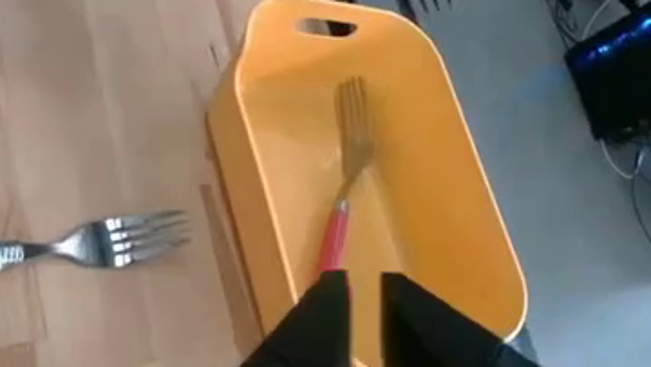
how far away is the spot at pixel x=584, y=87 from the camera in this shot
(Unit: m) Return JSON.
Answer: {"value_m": 2.74}
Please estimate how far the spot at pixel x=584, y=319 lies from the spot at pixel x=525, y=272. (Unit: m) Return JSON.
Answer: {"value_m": 0.34}
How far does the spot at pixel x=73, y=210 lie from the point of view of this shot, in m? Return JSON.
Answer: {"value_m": 0.28}
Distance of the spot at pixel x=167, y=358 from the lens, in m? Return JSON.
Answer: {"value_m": 0.28}
